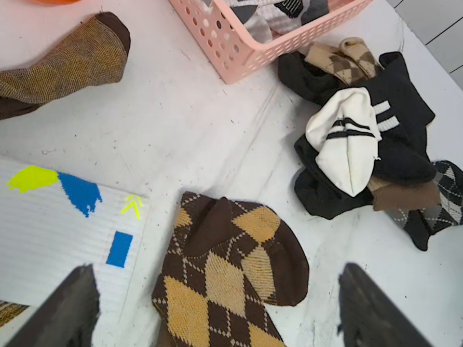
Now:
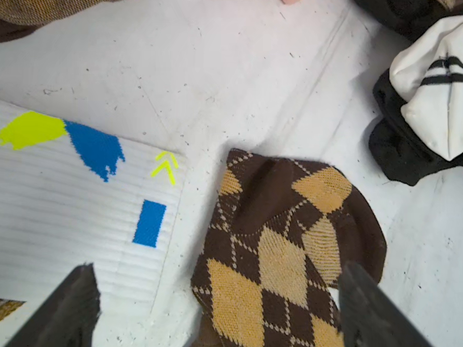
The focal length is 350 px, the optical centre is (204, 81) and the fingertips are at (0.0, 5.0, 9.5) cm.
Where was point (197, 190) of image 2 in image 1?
[158, 226]
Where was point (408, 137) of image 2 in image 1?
[322, 180]
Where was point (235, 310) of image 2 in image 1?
[186, 316]
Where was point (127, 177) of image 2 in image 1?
[103, 214]
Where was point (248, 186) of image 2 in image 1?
[196, 219]
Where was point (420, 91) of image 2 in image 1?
[326, 144]
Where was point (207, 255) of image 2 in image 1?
[164, 274]
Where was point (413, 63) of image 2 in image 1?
[321, 123]
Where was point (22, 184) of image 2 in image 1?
[25, 217]
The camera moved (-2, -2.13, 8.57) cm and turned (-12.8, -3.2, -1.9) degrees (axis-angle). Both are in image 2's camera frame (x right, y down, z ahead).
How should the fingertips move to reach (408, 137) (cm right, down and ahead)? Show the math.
Match in image 1: (322, 180)
Lens distortion: small
With the camera's turn undone = (322, 180) rotated by (12.8, 3.2, 1.9) degrees = (337, 104)
Disparity in x = 337 − 408 = -71 px
Pixels from centre = 337 − 204 = 133 px
Depth = (focal length × move right − pixels from centre × move ahead) ÷ disparity = (350 × (-2) − 133 × 8.57) ÷ (-71) = (-700 − 1139.81) ÷ (-71) = -1839.81 ÷ (-71) = 25.9 cm
Right of the camera ≈ 15.0 cm
Down from the camera ≈ 3.9 cm
Offset = (right, down, depth) − fingertips = (15.0, 3.9, 25.9) − (0.0, 5.0, 9.5) = (15.0, -1.1, 16.4) cm
If I closed now, would that point be between the fingertips? no
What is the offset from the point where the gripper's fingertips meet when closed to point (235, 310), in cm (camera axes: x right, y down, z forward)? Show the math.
Match in image 1: (186, 316)
Lens distortion: small
With the camera's turn undone = (186, 316) rotated by (12.8, 3.2, 1.9) degrees = (201, 215)
Disparity in y = 215 − 310 = -95 px
Pixels from centre = 215 − 81 = 134 px
Depth = (focal length × move down − pixels from centre × move ahead) ÷ disparity = (350 × (-2.13) − 134 × 8.57) ÷ (-95) = (-745.5 − 1148.38) ÷ (-95) = -1893.88 ÷ (-95) = 19.9 cm
Right of the camera ≈ 1.7 cm
Down from the camera ≈ 12.2 cm
Offset = (right, down, depth) − fingertips = (1.7, 12.2, 19.9) − (0.0, 5.0, 9.5) = (1.7, 7.2, 10.4) cm
If I closed now, would that point be between the fingertips? no
